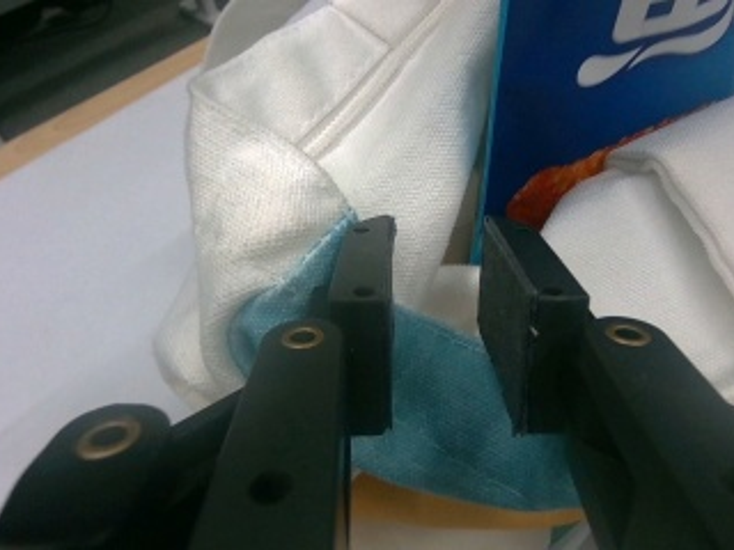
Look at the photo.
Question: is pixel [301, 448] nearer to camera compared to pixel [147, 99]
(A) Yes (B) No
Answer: A

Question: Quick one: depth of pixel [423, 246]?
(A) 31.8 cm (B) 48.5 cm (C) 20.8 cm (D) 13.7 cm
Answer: D

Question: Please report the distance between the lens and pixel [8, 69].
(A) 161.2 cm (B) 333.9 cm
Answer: A

